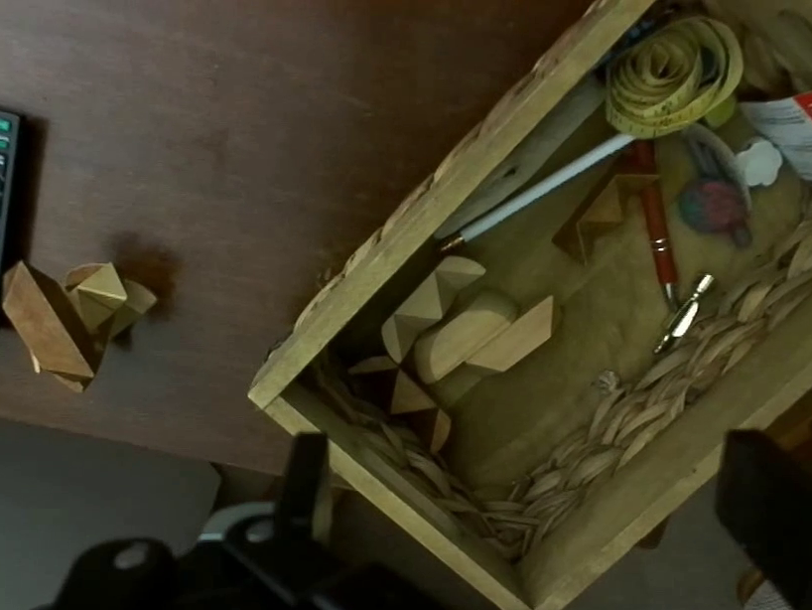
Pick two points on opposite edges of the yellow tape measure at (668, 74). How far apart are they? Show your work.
True size ≈ 4.9 cm
Edges: (645, 36), (697, 120)
Size in pixels = √((697 − 645)² + (120 − 36)²) = 99 px
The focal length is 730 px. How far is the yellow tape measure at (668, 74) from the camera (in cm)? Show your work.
Distance = focal length × true size ÷ size in pixels = 730 × 4.9 ÷ 99 = 36.1 cm
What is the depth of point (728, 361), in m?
0.40
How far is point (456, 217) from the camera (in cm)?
41.7
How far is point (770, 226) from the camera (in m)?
0.43
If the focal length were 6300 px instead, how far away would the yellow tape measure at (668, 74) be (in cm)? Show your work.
Distance = focal length × true size ÷ size in pixels = 6300 × 4.9 ÷ 99 = 311.8 cm
